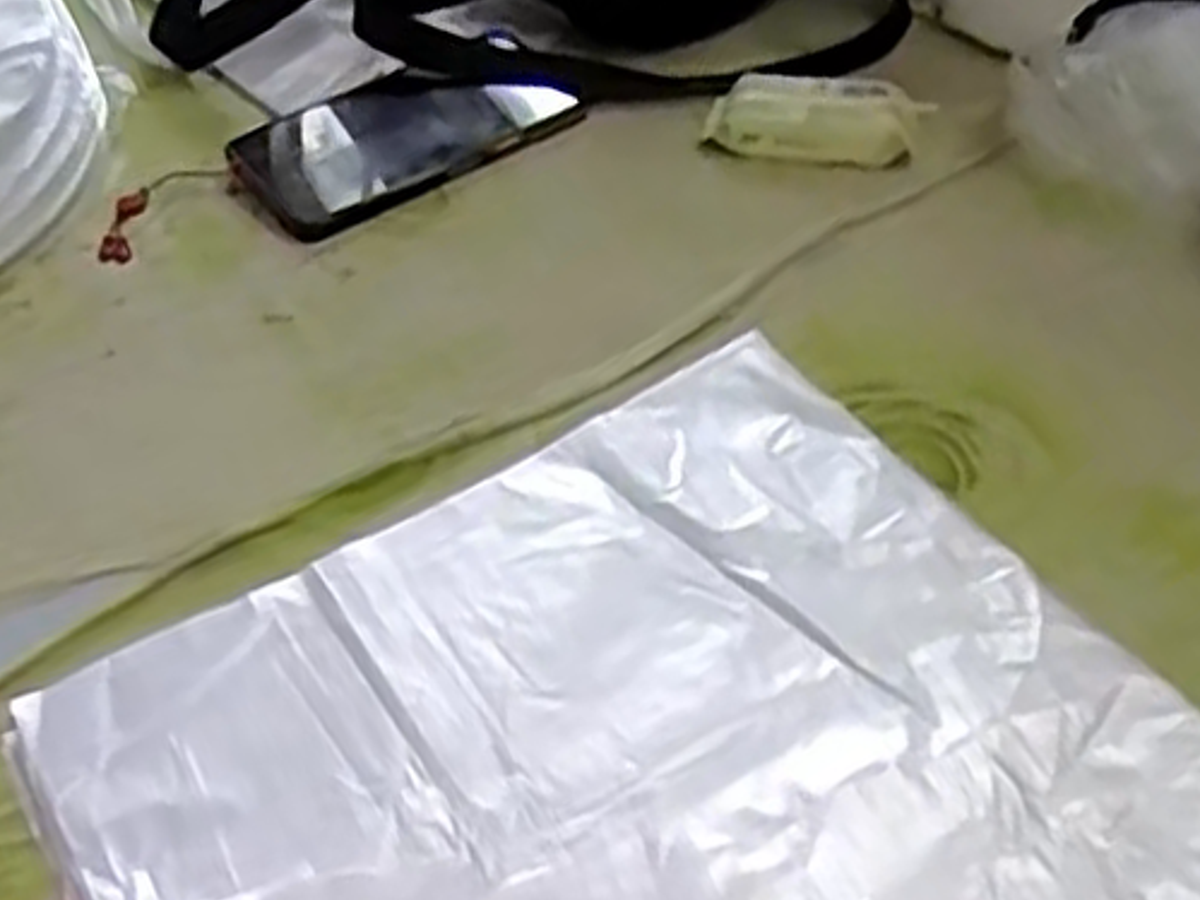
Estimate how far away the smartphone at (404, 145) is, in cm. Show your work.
Edges: (274, 222), (565, 91)
Actual size across the line of sight ≈ 15.3 cm
Apparent size = sqrt((565 - 274)^2 + (222 - 91)^2) = 319 px
Focal length ≈ 1560 px
Distance = focal length * actual size / apparent size = 1560 * 15.3 / 319 = 74.8 cm
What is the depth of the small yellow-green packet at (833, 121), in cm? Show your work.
Edges: (709, 112), (917, 125)
Actual size across the line of sight ≈ 9.6 cm
Apparent size = sqrt((917 - 709)^2 + (125 - 112)^2) = 208 px
Distance = focal length * actual size / apparent size = 1560 * 9.6 / 208 = 72.0 cm
